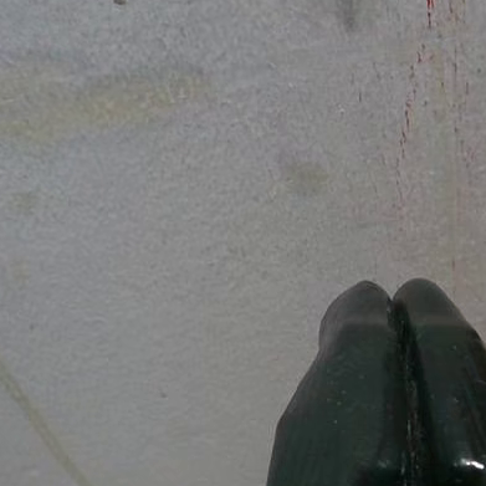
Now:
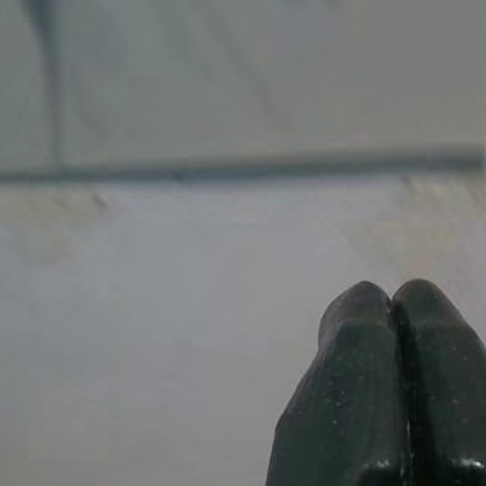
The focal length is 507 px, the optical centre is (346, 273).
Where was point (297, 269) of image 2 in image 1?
out of view
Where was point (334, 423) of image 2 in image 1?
on the gripper
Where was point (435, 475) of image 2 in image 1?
on the gripper
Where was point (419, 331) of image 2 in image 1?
on the gripper
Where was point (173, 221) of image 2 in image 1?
out of view
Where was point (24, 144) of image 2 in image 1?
out of view
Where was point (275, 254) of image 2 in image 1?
out of view
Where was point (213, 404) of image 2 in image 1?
out of view
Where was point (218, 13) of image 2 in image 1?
out of view
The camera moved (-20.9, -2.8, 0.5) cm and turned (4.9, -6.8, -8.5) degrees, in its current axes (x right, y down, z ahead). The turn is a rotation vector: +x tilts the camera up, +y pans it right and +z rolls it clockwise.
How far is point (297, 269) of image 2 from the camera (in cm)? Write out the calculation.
In image 1: out of view, so can't triangulate
Depth by eye ≈ 26.6 cm
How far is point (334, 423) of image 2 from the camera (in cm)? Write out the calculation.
In image 1: it moves with the camera, so can't triangulate
Depth by eye ≈ 6.1 cm
